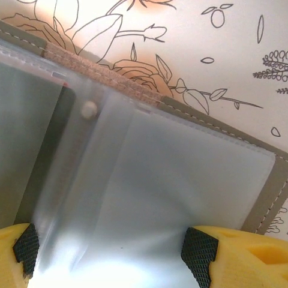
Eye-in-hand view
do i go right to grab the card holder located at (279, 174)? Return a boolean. True
